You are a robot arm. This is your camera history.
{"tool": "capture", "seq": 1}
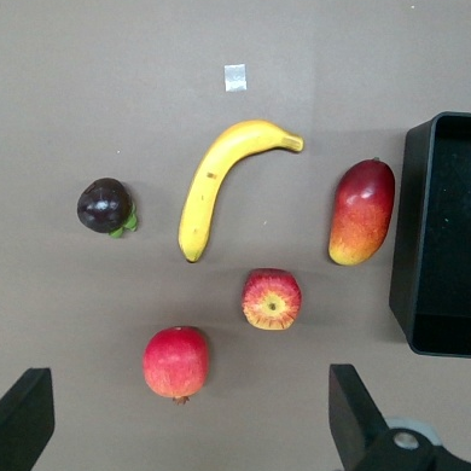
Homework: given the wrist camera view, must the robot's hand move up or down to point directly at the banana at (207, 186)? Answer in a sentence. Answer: The gripper should go up.
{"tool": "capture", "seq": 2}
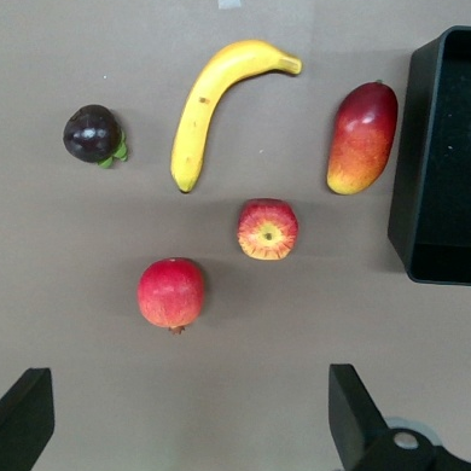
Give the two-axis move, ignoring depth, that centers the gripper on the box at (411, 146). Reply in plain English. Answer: 20.0 cm to the right and 8.8 cm up to line up with the box at (411, 146).
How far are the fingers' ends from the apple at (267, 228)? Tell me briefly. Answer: 33.6 cm away.
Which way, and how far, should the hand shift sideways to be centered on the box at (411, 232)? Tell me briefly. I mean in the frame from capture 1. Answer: Maybe 20.4 cm to the right.
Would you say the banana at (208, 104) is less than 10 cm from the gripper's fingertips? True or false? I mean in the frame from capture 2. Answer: false
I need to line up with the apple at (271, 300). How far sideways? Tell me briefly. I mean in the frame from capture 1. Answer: Best guess: 6.1 cm to the right.
